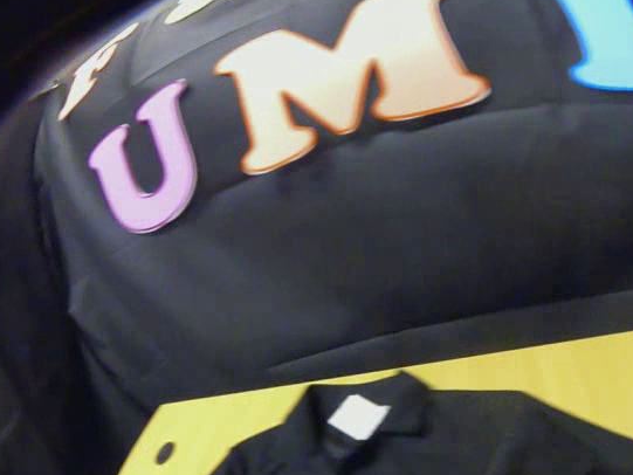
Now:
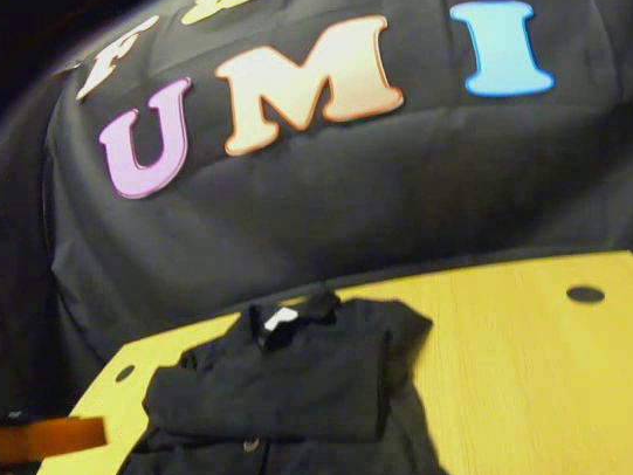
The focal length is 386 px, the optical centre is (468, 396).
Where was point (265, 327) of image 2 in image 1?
[332, 425]
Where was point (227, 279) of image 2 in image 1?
[273, 331]
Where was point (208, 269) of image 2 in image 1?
[248, 318]
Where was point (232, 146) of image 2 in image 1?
[253, 163]
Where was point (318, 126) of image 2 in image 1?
[371, 130]
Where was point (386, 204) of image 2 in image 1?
[476, 237]
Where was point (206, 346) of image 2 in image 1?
[258, 444]
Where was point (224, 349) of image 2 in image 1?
[281, 458]
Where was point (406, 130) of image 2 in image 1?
[497, 134]
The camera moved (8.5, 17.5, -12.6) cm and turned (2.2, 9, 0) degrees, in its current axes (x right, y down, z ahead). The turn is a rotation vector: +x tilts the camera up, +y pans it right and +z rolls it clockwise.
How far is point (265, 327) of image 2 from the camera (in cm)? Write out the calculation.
Match in image 1: (332, 425)
Lens distortion: too large to triangulate
Depth ≈ 52.7 cm
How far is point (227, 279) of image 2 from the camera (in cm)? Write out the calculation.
Match in image 1: (273, 331)
Lens distortion: too large to triangulate
Depth ≈ 67.6 cm
